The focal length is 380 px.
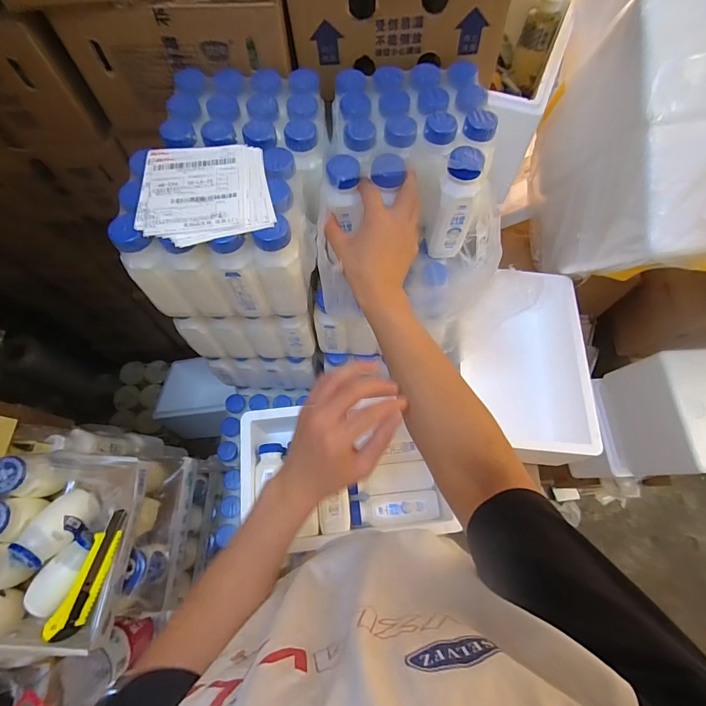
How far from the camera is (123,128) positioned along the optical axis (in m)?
0.581

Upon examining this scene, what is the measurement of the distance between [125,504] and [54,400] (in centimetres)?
112.7

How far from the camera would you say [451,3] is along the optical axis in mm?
463

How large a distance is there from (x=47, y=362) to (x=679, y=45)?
169.3cm

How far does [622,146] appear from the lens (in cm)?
50.1

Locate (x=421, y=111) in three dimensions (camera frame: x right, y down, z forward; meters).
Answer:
(0.087, -0.307, 0.478)

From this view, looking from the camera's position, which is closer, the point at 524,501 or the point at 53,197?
the point at 524,501

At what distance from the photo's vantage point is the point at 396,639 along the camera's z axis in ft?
0.758

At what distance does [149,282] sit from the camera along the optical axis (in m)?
0.438

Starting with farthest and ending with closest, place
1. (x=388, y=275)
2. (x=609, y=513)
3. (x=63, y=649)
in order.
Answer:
(x=609, y=513), (x=63, y=649), (x=388, y=275)

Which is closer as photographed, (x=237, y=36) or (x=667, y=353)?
(x=237, y=36)

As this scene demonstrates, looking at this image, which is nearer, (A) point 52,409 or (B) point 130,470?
(B) point 130,470

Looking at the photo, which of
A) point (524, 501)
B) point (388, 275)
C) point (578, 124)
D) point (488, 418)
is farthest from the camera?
point (578, 124)

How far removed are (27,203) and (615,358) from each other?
1.376 meters

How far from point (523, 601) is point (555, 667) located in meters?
0.039

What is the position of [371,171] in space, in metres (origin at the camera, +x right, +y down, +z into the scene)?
(0.022, -0.209, 0.434)

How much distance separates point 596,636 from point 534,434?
0.562 metres

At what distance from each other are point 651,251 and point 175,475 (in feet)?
2.552

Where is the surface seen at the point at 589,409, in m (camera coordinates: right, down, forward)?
(0.391, 0.094, 0.621)

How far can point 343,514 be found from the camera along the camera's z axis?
23.48 inches

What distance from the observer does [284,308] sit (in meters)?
0.509

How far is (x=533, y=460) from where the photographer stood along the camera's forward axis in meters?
0.695

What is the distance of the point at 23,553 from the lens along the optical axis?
47.8cm
